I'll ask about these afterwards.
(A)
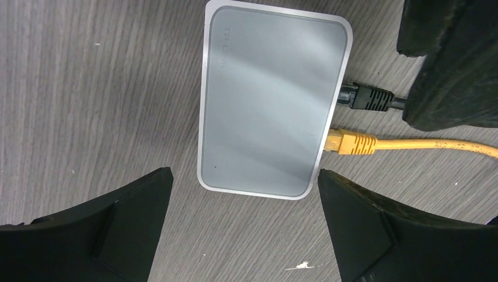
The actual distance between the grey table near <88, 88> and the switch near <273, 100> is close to 11 cm.
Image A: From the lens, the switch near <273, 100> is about 13 cm away.
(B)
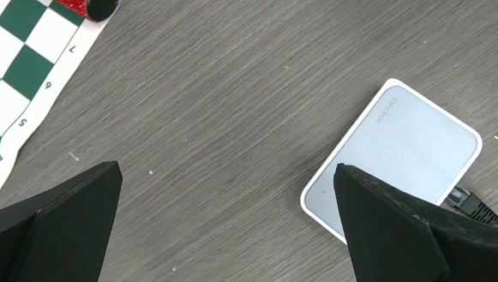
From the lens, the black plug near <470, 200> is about 23 cm away.
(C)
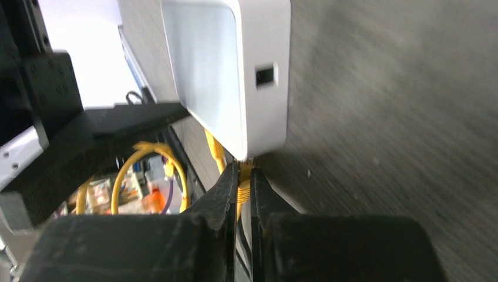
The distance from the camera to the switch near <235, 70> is 10 cm.
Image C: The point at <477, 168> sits 6 cm from the camera.
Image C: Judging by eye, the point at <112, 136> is 14 cm from the camera.
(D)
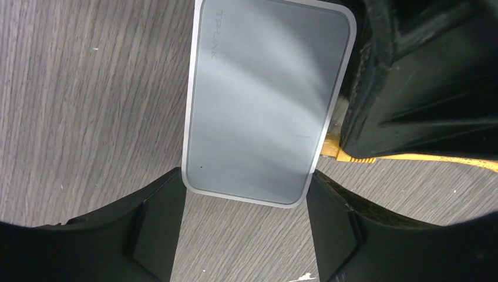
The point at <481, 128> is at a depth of 8 cm.
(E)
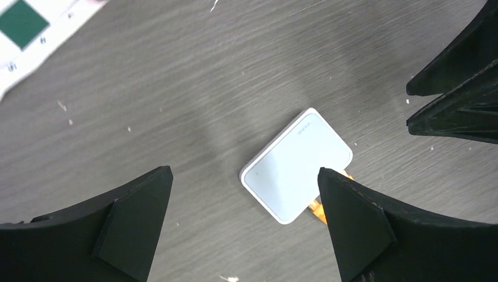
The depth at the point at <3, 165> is 24 cm.
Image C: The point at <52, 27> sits 49 cm from the camera.
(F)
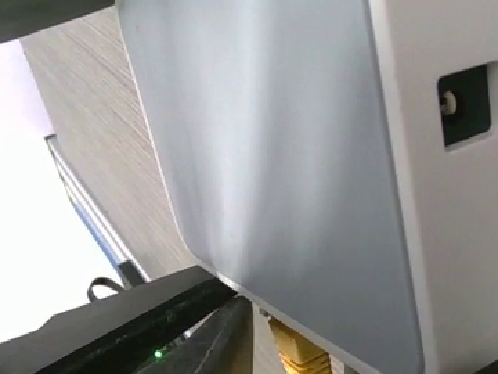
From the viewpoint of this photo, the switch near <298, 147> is 9 cm away.
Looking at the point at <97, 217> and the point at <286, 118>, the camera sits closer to the point at <286, 118>.
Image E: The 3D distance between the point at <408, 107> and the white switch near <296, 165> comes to 16 cm.
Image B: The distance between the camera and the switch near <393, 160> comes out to 23 cm.
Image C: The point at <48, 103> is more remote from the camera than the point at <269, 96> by 4 cm.
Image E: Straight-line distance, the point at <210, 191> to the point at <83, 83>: 17 cm.
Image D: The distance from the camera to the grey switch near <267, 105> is 12 cm.
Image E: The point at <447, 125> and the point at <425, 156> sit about 13 cm from each other.
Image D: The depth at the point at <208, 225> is 18 cm.
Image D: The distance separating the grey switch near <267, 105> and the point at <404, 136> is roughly 6 cm.
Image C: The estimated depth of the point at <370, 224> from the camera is 3 cm.
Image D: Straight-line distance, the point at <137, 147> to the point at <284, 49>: 10 cm.
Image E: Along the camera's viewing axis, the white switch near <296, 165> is 25 cm out.
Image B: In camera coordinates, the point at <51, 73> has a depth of 30 cm.
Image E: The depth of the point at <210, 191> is 26 cm.
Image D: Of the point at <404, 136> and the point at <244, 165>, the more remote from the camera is the point at <244, 165>.
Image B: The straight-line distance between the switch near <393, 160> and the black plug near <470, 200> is 5 cm.
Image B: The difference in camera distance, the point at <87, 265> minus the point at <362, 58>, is -15 cm.
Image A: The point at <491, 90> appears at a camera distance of 7 cm.
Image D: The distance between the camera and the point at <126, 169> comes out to 16 cm.
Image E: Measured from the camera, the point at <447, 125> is 18 cm away.
